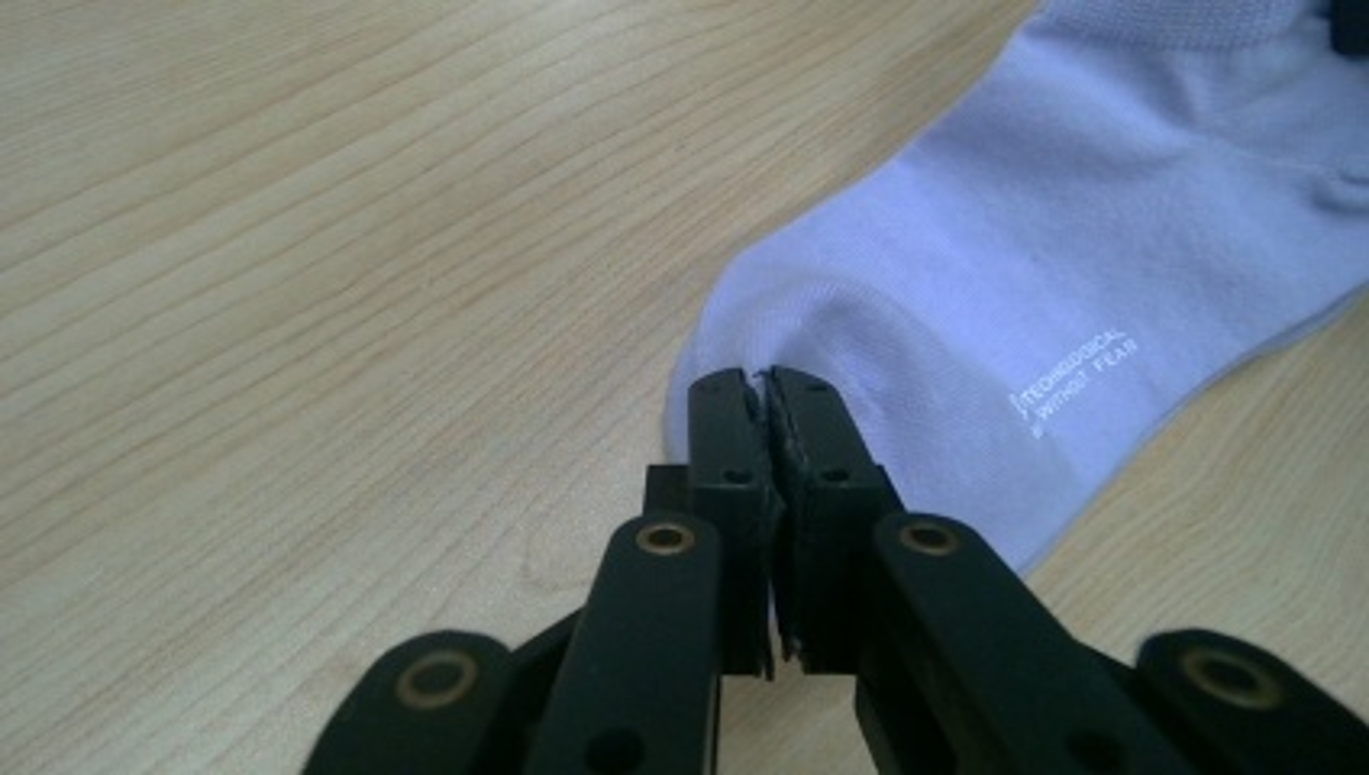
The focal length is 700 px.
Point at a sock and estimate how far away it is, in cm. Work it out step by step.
Position in the image: (1105, 237)
Endpoints: (922, 137), (1157, 425)
Size in pixels = sqrt((1157 - 922)^2 + (425 - 137)^2) = 372 px
Actual size: about 8.2 cm
Depth = focal length * actual size / size in pixels = 700 * 8.2 / 372 = 15.4 cm
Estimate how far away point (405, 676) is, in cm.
5.7
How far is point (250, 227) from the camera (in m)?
0.157
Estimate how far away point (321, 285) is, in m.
0.153
